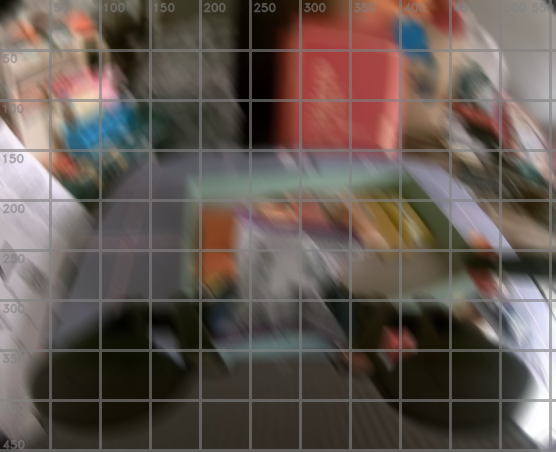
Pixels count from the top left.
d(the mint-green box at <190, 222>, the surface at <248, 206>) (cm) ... 11
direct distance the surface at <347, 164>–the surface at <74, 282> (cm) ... 56
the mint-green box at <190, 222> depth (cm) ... 31
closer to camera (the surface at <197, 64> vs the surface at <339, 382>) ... surface at <339, 382>
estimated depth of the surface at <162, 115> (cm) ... 84
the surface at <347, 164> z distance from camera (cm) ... 55
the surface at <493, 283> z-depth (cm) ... 16
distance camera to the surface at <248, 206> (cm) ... 40
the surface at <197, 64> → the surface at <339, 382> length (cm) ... 106
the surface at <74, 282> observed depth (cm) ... 27
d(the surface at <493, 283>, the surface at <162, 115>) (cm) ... 103
